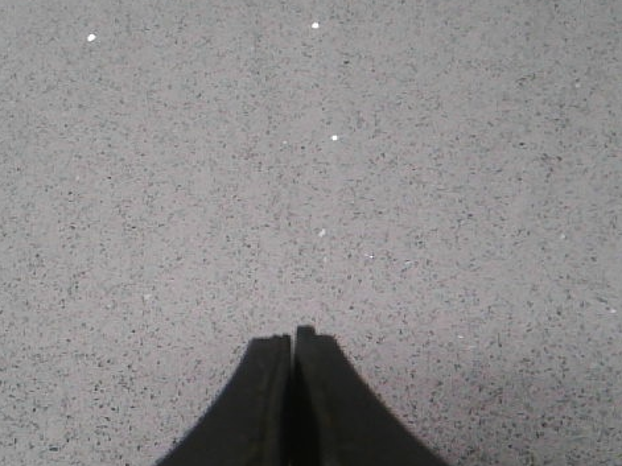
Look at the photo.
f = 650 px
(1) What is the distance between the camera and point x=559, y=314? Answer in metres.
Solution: 0.370 m.
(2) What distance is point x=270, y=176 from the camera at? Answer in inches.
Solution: 17.5 in.
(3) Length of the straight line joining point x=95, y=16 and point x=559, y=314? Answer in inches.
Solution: 17.0 in.
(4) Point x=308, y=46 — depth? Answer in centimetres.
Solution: 49.2 cm.
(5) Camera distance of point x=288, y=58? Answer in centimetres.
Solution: 48.9 cm.
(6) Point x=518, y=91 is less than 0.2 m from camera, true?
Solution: No.
